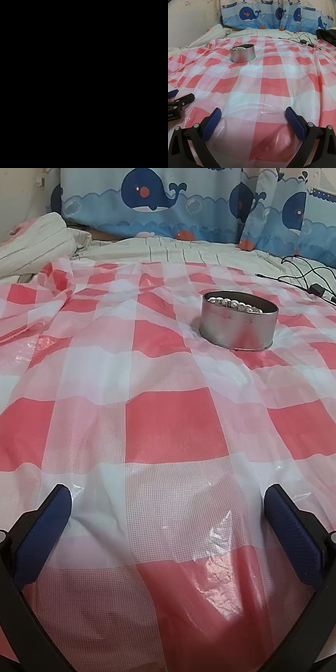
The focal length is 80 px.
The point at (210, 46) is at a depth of 453 mm.
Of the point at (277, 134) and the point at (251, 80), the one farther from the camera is the point at (251, 80).
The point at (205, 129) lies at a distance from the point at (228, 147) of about 38 mm.
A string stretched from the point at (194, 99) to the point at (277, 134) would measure 171 mm.
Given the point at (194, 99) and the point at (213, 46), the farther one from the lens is the point at (213, 46).
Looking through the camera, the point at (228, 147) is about 73 mm away.
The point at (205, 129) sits 64 mm from the camera.
